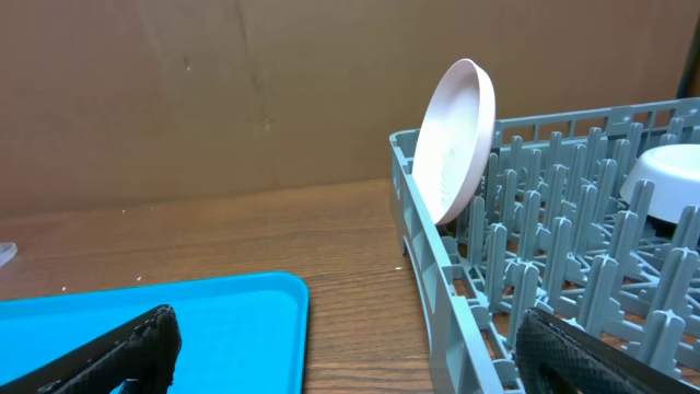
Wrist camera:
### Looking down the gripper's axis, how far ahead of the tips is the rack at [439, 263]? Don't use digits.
Twelve centimetres.

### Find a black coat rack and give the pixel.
Black coat rack not found.

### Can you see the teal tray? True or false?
True.

